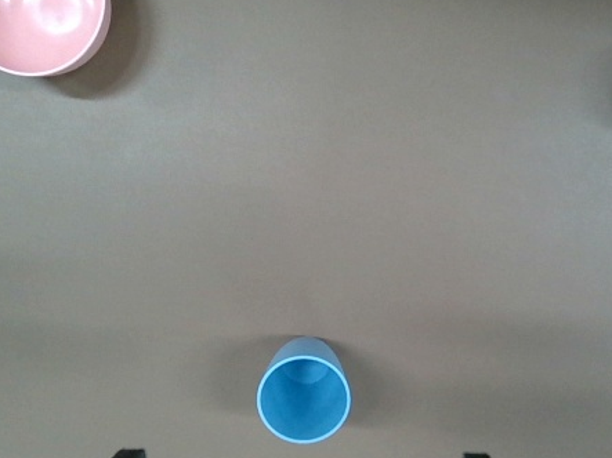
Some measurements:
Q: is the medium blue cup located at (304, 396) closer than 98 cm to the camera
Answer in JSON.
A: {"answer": true}
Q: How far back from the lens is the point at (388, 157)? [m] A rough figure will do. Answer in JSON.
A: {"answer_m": 0.52}
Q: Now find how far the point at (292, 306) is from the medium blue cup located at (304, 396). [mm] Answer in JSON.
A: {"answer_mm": 90}
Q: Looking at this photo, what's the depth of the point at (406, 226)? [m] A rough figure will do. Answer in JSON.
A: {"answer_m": 0.53}
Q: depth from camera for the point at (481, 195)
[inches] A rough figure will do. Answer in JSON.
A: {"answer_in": 21}
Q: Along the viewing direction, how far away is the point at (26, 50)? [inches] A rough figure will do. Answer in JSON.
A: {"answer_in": 20}
